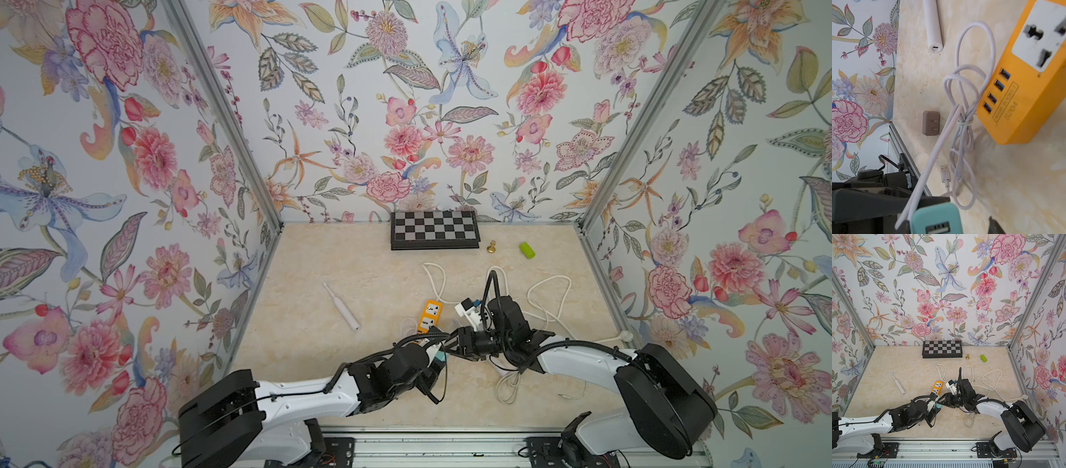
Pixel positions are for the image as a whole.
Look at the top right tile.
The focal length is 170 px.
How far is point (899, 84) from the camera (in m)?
0.539
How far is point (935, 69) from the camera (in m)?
0.314
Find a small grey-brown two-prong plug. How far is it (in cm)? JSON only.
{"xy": [931, 122], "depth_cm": 30.4}
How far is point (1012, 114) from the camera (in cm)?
12.8
